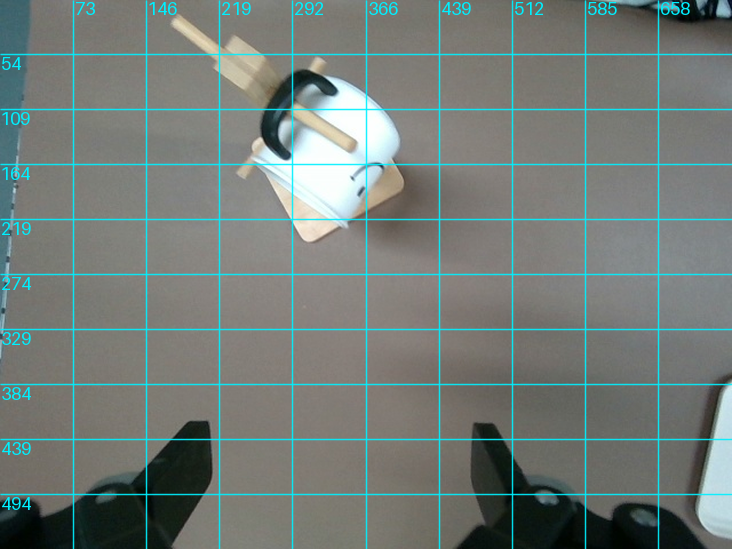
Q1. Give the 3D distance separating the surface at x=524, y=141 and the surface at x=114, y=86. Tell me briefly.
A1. Estimated: 586 mm.

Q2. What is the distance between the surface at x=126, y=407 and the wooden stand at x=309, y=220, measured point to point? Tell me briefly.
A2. Looks like 395 mm.

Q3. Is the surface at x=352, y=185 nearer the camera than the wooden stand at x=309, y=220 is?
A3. Yes.

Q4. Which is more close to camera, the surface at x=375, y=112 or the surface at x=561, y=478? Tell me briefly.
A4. Looks like the surface at x=375, y=112.

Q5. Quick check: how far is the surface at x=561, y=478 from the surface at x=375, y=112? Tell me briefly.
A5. Straight line: 557 mm.

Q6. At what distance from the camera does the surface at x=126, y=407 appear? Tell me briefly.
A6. 658 mm, roughly.

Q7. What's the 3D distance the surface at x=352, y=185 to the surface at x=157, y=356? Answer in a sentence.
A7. It's about 471 mm.

